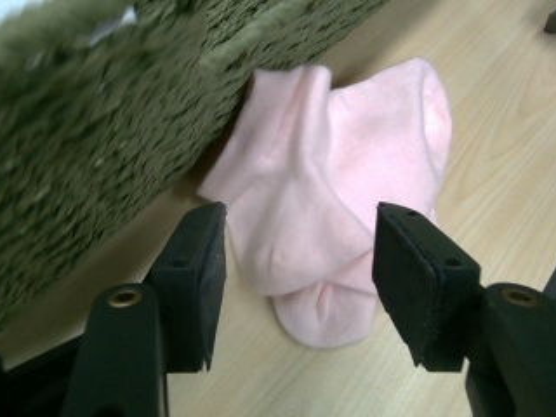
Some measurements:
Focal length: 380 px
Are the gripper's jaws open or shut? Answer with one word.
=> Open
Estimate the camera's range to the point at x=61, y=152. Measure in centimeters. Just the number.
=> 8.7
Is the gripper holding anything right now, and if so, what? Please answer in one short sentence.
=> It doesn't appear to be gripping anything yet, though its fingers are on either side of the soft pink fabric.
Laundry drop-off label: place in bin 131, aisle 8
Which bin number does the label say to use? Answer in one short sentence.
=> The label says to use bin 131.
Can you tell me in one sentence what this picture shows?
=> A crumpled pale pink sock-like piece of fabric lies on a light wood-grain surface beside a green woven basket, with two dark gripper fingers reaching in from the bottom.
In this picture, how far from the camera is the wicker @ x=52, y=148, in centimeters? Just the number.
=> 8.4
